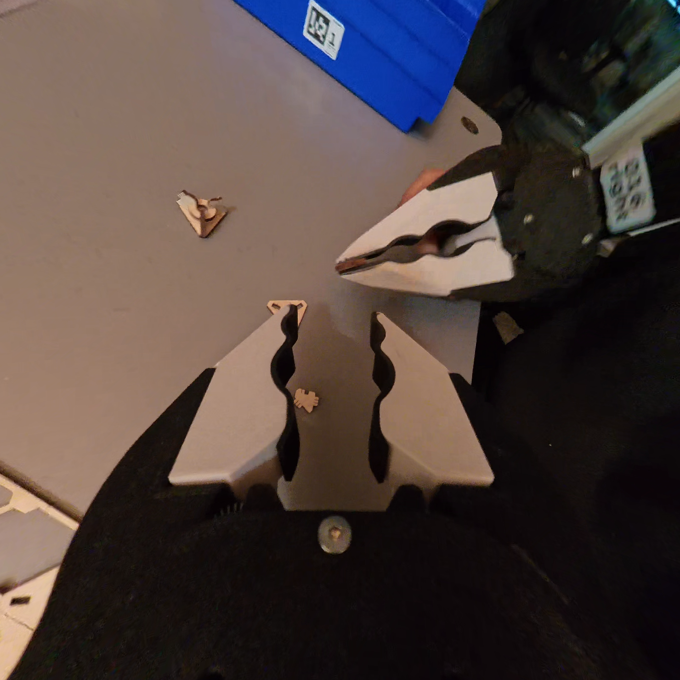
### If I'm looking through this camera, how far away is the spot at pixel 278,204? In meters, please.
0.243 m or so.

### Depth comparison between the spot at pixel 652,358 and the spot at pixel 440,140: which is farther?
The farther one is the spot at pixel 440,140.

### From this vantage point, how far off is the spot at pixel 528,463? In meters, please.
Its depth is about 0.066 m.

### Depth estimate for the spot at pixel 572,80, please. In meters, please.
1.625 m or so.

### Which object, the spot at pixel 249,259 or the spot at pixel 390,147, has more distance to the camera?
The spot at pixel 390,147, by depth.

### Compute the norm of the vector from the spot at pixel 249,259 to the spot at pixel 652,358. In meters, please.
~0.313 m

